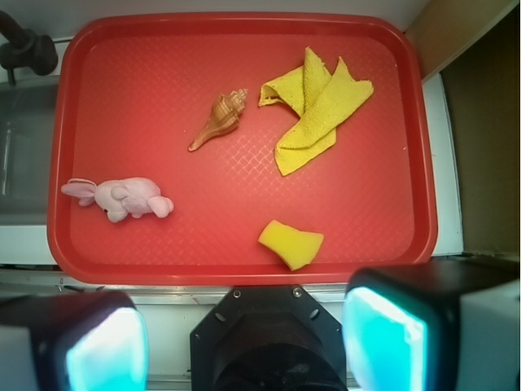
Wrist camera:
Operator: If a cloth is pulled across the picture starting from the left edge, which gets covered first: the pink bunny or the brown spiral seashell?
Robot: the pink bunny
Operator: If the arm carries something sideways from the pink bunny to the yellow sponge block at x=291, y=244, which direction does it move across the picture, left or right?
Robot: right
